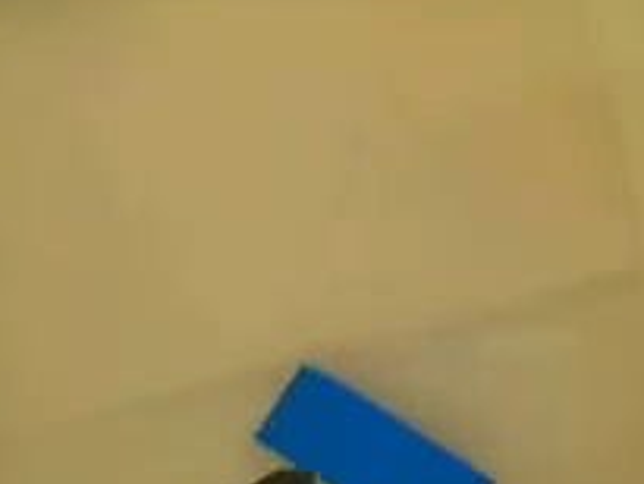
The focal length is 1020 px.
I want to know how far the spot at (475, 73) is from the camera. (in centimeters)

24.5 centimeters

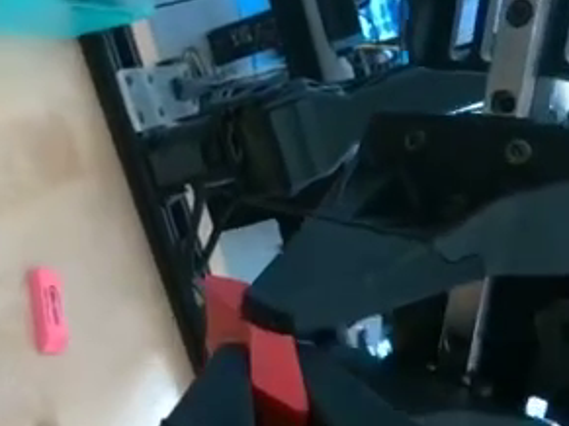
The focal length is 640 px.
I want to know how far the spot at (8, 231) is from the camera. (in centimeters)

34.2 centimeters

